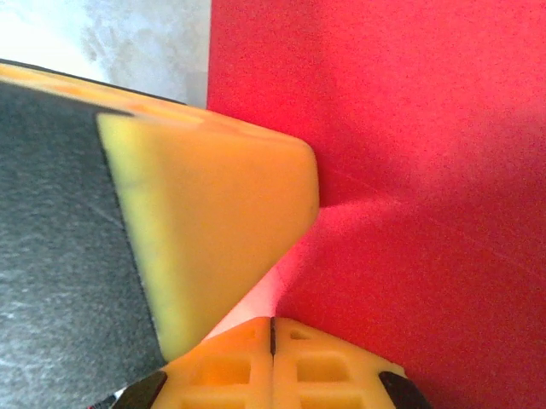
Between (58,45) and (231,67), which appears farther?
(58,45)

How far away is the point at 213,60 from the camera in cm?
8.0

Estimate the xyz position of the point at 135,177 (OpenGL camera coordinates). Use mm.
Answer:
(-15, 3, -38)

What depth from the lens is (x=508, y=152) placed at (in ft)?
0.148

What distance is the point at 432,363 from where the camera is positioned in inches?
2.43

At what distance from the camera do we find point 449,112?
0.049 m

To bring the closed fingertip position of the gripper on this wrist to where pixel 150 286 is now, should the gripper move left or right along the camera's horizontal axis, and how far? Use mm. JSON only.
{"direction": "left", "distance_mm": 16}

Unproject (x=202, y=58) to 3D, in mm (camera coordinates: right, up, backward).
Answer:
(-17, 37, -82)

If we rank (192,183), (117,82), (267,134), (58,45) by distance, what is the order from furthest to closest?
(58,45) > (117,82) > (267,134) > (192,183)

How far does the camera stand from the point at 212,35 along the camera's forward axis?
7.8cm

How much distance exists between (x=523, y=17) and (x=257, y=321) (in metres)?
0.076

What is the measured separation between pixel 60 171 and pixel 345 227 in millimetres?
49

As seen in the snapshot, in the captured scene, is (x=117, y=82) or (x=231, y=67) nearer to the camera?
(x=231, y=67)

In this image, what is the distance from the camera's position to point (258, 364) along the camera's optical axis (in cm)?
6.6

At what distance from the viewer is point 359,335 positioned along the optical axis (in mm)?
72

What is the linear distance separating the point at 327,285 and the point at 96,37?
0.381ft

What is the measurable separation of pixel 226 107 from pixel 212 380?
0.061m

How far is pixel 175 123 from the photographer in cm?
4.2

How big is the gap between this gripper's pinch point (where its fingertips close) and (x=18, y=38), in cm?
20.9

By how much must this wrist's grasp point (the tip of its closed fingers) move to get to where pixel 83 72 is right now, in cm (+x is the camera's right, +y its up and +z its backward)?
(-7.7, 9.0, -4.1)

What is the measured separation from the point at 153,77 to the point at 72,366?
0.083 m

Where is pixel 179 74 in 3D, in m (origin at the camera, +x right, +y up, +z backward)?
(-0.025, 0.036, -0.091)

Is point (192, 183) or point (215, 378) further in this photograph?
point (215, 378)

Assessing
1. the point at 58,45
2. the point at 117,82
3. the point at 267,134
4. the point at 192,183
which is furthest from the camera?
the point at 58,45

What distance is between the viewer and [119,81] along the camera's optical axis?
0.115 metres

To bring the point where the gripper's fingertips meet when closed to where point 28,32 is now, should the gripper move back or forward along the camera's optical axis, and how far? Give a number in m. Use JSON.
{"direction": "forward", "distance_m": 0.073}

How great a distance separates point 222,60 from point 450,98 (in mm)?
51
